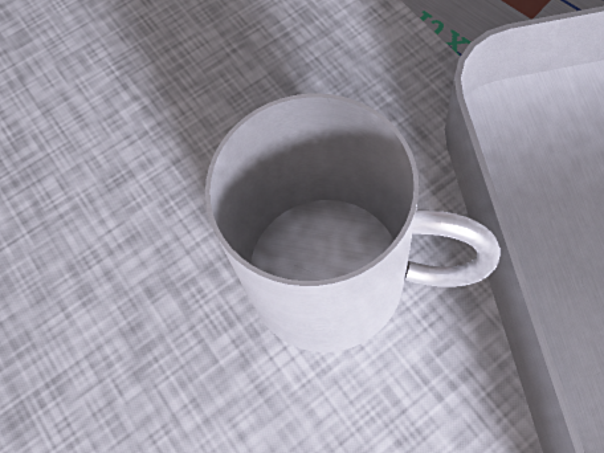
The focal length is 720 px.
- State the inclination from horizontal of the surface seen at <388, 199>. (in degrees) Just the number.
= 89
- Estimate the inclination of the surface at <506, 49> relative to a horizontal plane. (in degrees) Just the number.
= 90
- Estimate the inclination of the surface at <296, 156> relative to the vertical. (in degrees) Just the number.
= 1
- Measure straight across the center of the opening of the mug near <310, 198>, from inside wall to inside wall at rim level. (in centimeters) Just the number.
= 8.2
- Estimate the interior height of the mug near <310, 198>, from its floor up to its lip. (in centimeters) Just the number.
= 10.3
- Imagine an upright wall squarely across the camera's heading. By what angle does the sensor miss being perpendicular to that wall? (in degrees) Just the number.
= 23
